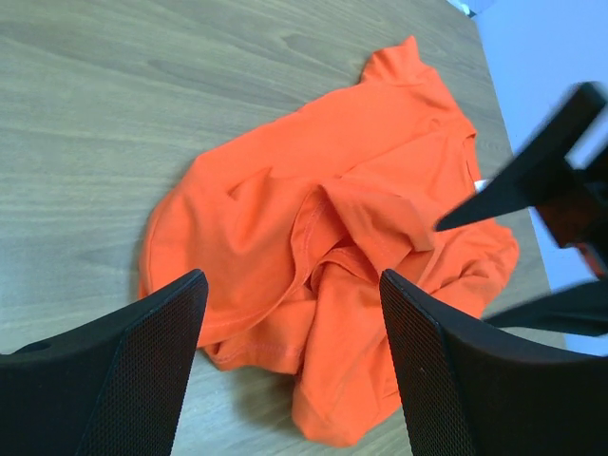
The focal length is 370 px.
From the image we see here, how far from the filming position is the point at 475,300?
0.465 metres

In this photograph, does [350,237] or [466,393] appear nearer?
[466,393]

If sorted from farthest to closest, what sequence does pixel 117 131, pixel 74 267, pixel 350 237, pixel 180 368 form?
pixel 350 237, pixel 117 131, pixel 74 267, pixel 180 368

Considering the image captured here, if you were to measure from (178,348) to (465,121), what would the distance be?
0.612 meters

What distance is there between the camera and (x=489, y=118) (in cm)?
69.8

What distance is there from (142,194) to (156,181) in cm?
1.4

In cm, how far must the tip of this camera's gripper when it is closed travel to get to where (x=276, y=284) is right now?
12.1

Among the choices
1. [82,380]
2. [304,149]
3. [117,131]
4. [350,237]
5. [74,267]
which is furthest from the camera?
[304,149]

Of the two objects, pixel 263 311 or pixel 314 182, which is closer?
pixel 263 311

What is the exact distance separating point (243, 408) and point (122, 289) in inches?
4.68

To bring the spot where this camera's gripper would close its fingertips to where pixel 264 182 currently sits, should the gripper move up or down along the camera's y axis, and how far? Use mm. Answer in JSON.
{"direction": "up", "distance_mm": 56}

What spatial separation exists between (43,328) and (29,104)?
0.442ft

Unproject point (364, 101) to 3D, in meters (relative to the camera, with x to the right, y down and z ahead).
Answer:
(0.069, -0.160, 0.448)

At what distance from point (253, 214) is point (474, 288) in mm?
333

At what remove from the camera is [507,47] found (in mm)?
772

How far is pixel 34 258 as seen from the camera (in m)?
0.208

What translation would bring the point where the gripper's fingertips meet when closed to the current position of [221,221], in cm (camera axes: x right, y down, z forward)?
(-5.2, -2.4, 10.4)

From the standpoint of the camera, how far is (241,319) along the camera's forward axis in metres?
0.252

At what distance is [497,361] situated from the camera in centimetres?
6.1

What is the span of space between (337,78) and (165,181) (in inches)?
10.01

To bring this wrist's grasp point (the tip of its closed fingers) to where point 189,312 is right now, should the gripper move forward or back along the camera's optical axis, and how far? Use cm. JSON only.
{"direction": "back", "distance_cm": 2.0}

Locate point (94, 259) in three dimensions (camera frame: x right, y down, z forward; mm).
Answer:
(-130, 16, 227)

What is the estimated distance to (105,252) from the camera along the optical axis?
23.2cm

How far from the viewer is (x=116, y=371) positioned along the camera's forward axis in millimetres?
81

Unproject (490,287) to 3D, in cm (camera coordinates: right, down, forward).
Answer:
(24.5, 7.2, 49.2)

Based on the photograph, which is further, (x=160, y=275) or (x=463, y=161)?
(x=463, y=161)

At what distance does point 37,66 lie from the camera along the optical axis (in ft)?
0.761
